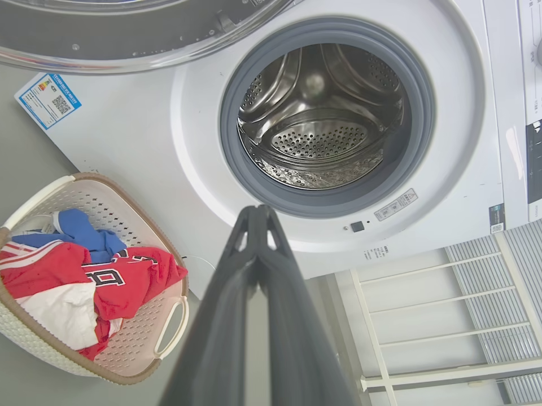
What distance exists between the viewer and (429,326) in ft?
6.028

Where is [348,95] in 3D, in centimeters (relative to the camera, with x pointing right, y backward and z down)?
(22.1, -78.8, -31.2)

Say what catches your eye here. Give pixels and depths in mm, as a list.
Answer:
- pale slatted rack (475, 316): 1736 mm

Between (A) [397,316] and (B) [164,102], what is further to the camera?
(A) [397,316]

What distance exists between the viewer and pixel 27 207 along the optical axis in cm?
31.9

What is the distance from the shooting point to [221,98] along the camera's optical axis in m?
0.446

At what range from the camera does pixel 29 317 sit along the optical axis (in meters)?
0.304

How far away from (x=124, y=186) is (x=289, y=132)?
1.692 ft

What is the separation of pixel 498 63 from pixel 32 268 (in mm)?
684

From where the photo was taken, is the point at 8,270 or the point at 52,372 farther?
the point at 52,372

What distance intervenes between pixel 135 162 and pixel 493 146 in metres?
0.610

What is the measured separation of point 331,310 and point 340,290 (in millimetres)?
307

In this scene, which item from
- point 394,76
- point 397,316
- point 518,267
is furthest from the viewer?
point 397,316

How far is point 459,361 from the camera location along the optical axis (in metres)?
1.735

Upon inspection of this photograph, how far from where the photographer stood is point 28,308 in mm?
345

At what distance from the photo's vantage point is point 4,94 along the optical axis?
47.7cm

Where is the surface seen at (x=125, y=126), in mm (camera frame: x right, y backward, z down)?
(-253, -471, -134)

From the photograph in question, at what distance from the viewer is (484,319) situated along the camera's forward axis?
171.2 centimetres
